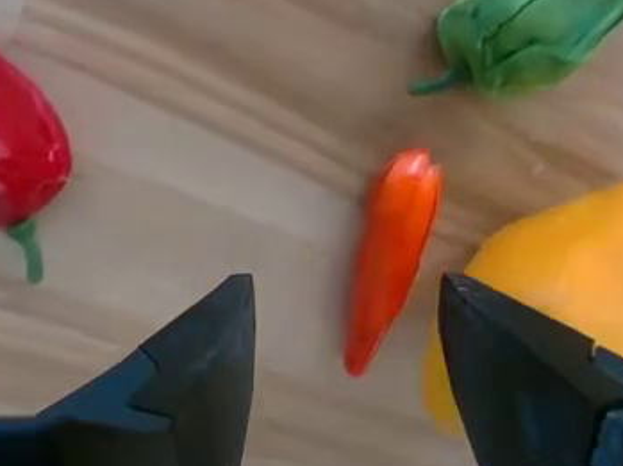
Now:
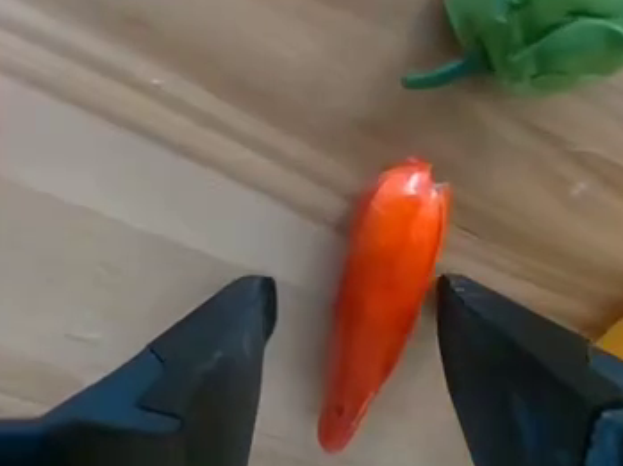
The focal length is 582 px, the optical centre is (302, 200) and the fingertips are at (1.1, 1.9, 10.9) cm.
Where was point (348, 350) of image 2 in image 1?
[366, 293]
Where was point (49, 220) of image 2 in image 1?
[141, 197]
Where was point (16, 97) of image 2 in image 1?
[120, 101]
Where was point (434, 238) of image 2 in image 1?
[431, 208]
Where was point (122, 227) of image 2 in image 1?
[194, 202]
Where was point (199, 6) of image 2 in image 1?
[258, 34]
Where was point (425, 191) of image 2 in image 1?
[425, 172]
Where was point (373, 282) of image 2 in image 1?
[386, 242]
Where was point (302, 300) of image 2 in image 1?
[329, 256]
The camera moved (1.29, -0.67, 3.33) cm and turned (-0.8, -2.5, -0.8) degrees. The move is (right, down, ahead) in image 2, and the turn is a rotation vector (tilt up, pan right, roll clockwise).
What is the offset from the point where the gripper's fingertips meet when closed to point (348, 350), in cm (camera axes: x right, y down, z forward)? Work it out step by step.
In image 1: (366, 293)
Lens distortion: small
Without the rotation = (366, 293) rotated by (0.8, 2.5, 0.8) degrees = (390, 286)
Parallax in y = 286 - 350 = -64 px
Pixels from centre = 286 - 200 = 86 px
Depth = (focal length · move down - pixels from centre · move ahead) / parallax = (582 · (-0.67) - 86 · 3.33) / (-64) = (-389.94 - 286.38) / (-64) = -676.32 / (-64) = 10.6 cm
Right of the camera = (x - centre x) · depth / focal length = (348 - 302) · 10.6 / 582 = 0.8 cm
Down from the camera = (y - centre y) · depth / focal length = (350 - 200) · 10.6 / 582 = 2.7 cm
From the fingertips = (right, down, depth) - fingertips = (0.8, 2.7, 10.6) - (1.1, 1.9, 10.9) = (-0.3, 0.8, -0.3) cm
Would the fingertips close on that exact spot? yes
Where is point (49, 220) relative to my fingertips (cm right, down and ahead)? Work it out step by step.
In image 1: (141, 197)
Lens distortion: small
Without the rotation = (141, 197) rotated by (0.8, 2.5, 0.8) degrees = (168, 187)
Parallax in x = 168 - 49 = 119 px
Pixels from centre = 168 - 302 = -134 px
Depth = (focal length · move right - pixels from centre · move ahead) / parallax = (582 · 1.29 - (-134) · 3.33) / 119 = (750.78 - (-446.22)) / 119 = 1197 / 119 = 10.1 cm
Right of the camera = (x - centre x) · depth / focal length = (49 - 302) · 10.1 / 582 = -4.4 cm
Down from the camera = (y - centre y) · depth / focal length = (220 - 200) · 10.1 / 582 = 0.3 cm
From the fingertips = (right, down, depth) - fingertips = (-4.4, 0.3, 10.1) - (1.1, 1.9, 10.9) = (-5.5, -1.6, -0.8) cm
Would the fingertips close on that exact spot? no
